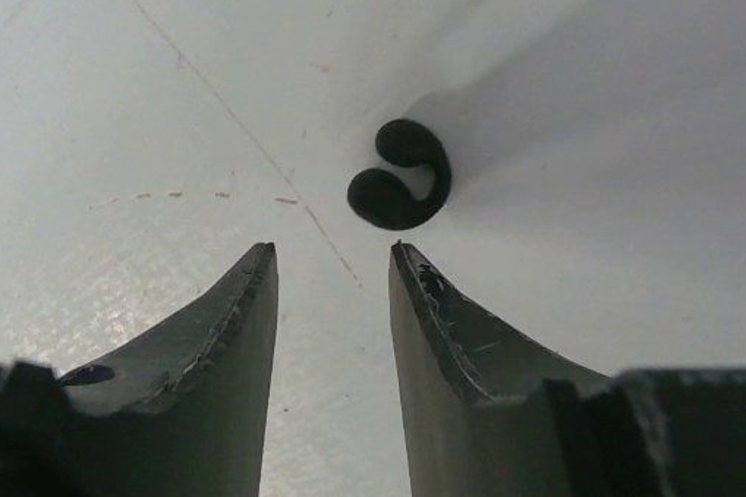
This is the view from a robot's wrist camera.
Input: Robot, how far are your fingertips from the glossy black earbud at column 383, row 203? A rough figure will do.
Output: about 2 centimetres
